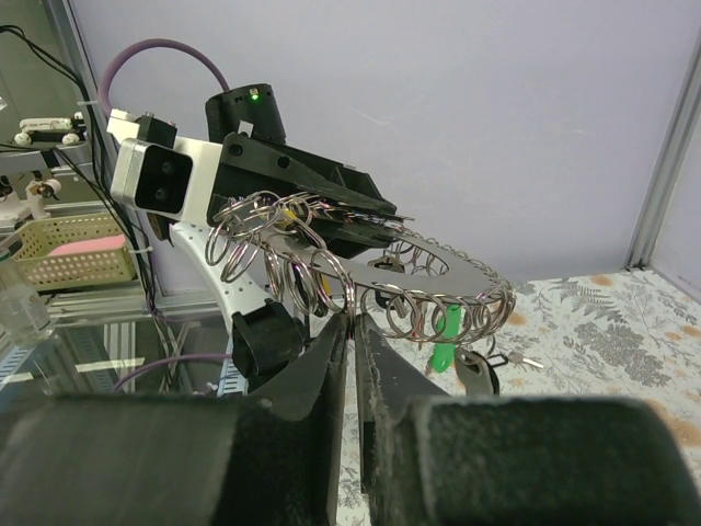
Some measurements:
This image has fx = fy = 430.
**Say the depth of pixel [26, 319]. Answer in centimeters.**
70.8 centimeters.

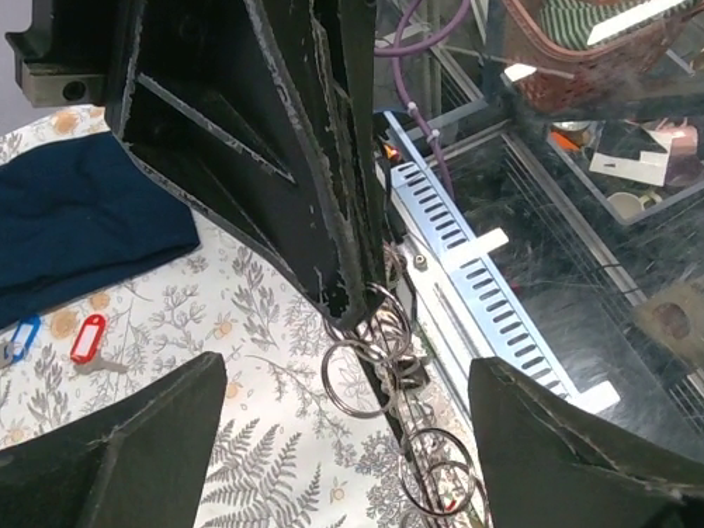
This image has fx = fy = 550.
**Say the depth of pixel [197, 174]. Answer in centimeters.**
14.9 centimeters.

